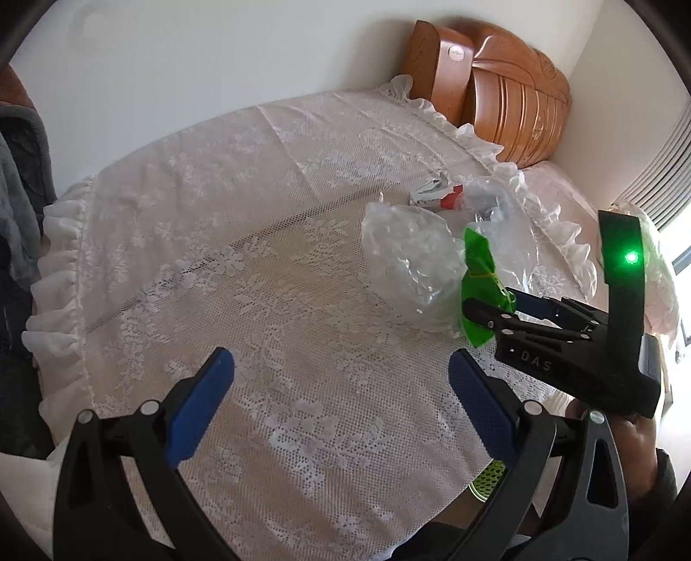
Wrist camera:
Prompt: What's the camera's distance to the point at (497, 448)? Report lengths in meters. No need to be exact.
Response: ~0.06 m

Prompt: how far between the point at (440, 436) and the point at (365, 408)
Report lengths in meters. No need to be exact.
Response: ~0.07 m

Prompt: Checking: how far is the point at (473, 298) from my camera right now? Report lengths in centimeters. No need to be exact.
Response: ~19 cm

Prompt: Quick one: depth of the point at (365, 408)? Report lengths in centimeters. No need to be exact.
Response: ~18 cm

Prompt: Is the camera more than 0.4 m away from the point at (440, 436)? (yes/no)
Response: no

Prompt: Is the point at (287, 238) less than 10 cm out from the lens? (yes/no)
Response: no

